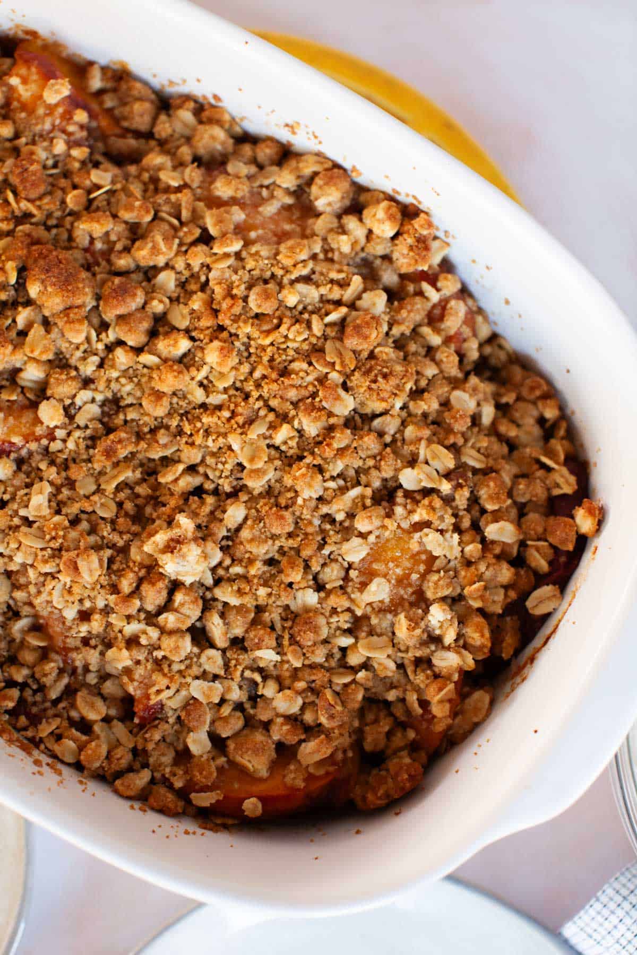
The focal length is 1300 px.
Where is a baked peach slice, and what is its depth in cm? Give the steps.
Position in the image: (281, 792)
Opposite edges: (208, 788), (353, 782)
Size in pixels = sqrt((353 - 208)**2 + (788 - 782)**2) = 145 px
True size ~ 4.6 cm
Depth = focal length * true size / size in pixels = 1300 * 4.6 / 145 = 41.2 cm
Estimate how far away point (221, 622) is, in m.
0.404
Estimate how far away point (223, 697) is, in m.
0.408
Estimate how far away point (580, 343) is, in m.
0.420
